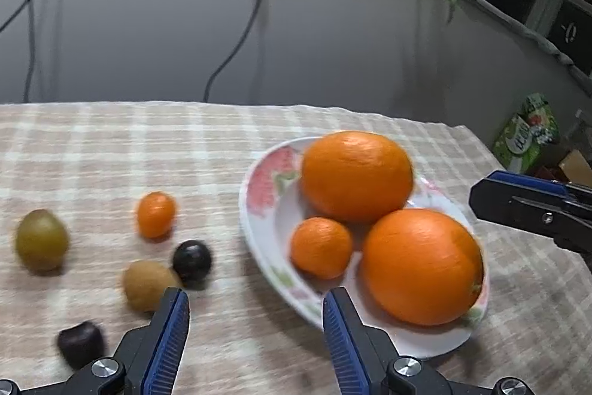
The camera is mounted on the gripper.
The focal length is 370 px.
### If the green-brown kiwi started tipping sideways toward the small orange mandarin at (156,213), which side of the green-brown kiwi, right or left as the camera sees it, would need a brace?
Right.

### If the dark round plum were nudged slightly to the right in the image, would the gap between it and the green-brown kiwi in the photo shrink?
No.

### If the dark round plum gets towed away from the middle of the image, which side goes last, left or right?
Right.

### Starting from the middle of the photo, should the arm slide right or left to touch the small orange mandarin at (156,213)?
Left.

